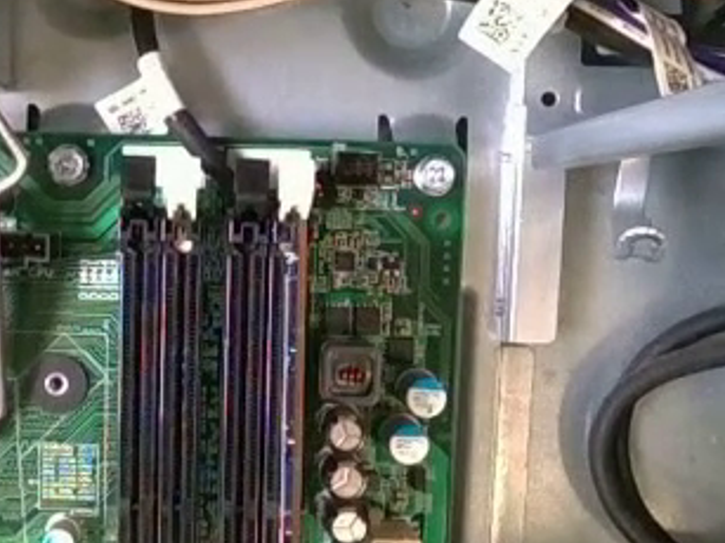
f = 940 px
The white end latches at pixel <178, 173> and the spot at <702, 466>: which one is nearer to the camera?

the white end latches at pixel <178, 173>

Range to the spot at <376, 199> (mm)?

188mm

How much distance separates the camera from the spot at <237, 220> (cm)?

17.2cm

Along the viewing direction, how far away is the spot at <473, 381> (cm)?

20.3cm

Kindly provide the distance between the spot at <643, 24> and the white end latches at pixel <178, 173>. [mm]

82mm

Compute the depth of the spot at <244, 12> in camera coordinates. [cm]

19.1cm

